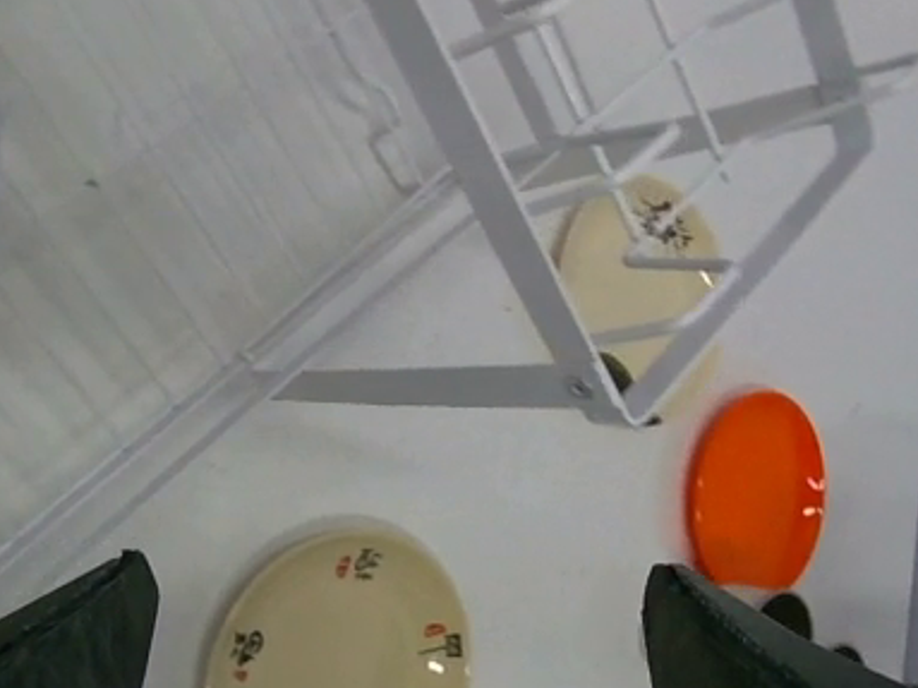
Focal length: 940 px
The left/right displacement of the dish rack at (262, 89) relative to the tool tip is 0.08 m to the left.
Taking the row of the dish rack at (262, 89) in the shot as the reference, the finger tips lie below it.
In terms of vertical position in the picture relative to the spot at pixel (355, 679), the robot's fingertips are further up.
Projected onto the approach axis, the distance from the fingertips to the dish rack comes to 0.33 m.
